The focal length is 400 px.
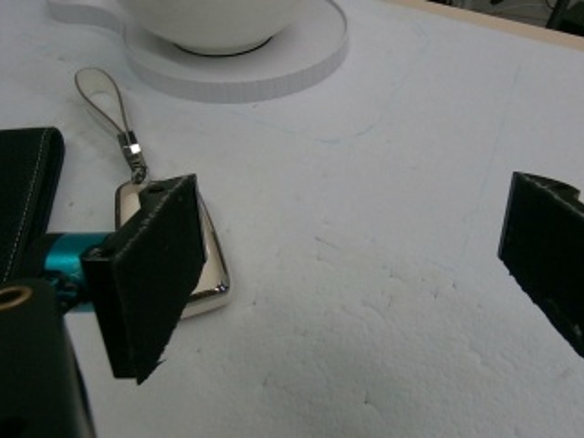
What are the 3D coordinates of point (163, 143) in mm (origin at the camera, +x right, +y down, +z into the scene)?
(-73, -44, 234)

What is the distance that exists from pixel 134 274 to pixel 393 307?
115 mm

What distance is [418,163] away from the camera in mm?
217

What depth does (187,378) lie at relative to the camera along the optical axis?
0.485 ft

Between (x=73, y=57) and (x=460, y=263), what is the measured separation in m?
0.30

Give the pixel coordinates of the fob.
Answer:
[208,265]

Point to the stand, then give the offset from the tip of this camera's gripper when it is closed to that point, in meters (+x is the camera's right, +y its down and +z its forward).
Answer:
(272, 70), offset (-0.029, -0.102, 0.146)

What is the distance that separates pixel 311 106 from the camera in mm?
253

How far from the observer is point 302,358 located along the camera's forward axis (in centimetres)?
15.0

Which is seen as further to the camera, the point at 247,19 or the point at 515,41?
the point at 515,41

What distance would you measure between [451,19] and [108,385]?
360 millimetres

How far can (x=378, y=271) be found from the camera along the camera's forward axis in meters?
0.17

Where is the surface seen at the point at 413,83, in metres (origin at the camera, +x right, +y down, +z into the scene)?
(0.084, -0.094, 0.268)

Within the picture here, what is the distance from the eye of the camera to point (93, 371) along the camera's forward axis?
0.15m

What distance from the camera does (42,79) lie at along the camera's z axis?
280 mm

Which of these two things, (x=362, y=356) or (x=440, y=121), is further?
(x=440, y=121)

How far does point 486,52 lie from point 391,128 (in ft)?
0.43

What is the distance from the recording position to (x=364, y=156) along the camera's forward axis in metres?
0.22

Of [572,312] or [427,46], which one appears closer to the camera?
[572,312]
